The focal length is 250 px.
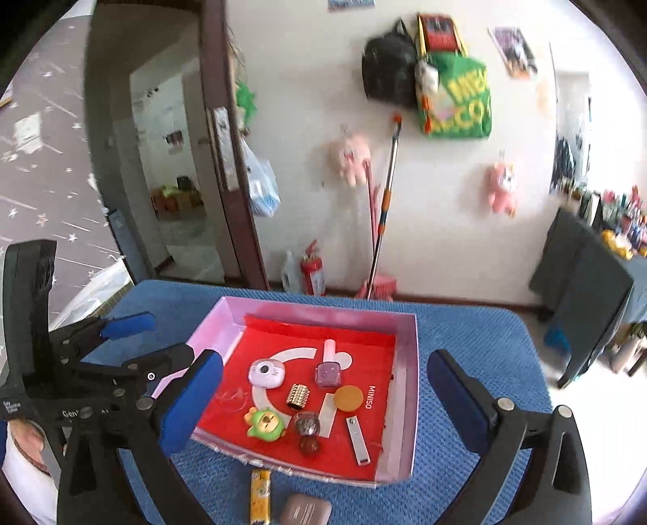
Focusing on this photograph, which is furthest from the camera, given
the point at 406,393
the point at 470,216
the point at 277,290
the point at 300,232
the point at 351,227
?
the point at 277,290

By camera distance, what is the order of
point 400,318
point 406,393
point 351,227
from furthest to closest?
point 351,227 > point 400,318 > point 406,393

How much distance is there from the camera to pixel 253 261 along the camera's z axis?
29.75 inches

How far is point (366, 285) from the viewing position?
128.6 cm

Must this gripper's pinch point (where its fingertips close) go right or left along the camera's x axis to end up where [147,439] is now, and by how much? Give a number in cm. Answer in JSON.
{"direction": "left", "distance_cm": 5.1}

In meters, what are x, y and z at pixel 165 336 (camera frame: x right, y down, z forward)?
(-0.317, 0.111, 0.412)

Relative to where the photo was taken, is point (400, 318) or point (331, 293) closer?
point (400, 318)

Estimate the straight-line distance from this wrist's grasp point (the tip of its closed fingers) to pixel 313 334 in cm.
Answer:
25.6

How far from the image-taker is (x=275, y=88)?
36.03 inches

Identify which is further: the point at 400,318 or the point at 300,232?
the point at 300,232

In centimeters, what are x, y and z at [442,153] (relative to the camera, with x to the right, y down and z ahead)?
(52.3, -56.7, 90.8)

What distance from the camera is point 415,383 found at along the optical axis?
247 mm

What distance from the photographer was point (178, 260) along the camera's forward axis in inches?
89.47

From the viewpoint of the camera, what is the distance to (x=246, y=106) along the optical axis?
0.736 metres

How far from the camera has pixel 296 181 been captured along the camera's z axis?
1.202 m

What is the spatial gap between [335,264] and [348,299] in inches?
38.82

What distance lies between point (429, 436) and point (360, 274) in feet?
4.021

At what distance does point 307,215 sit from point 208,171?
65.2 cm

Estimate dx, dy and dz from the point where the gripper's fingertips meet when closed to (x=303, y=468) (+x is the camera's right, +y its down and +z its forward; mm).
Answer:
(-25, 180, 95)

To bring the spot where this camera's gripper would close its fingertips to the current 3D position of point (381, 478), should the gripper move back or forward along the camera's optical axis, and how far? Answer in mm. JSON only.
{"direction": "forward", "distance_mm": 75}

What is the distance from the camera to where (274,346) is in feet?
1.257

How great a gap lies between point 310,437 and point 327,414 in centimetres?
4.8

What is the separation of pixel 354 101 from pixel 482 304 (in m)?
1.325

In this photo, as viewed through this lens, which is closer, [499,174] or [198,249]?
[499,174]

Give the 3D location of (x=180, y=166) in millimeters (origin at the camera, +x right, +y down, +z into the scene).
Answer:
(-2564, -2036, 3522)

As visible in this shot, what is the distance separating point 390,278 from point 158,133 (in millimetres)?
4742

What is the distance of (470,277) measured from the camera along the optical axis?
1228mm
